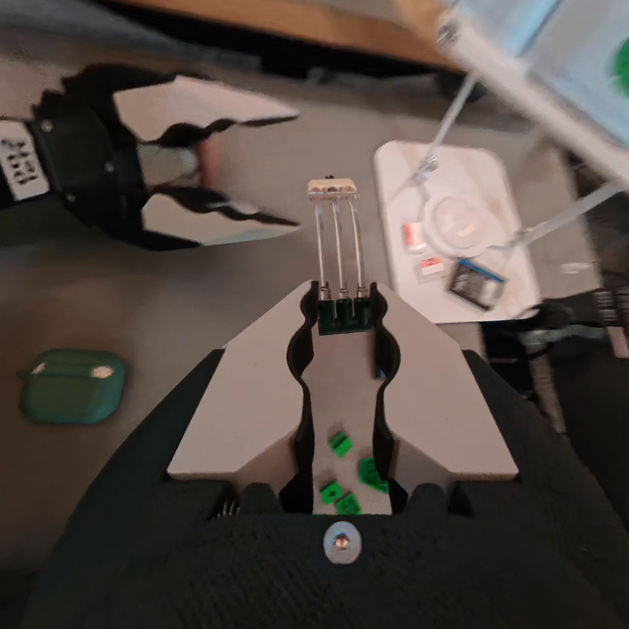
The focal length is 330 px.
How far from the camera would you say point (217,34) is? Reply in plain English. Maybe 38.1 cm.
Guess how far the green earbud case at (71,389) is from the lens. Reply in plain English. Depth: 24.7 cm.
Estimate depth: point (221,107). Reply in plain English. 17.8 cm, roughly.
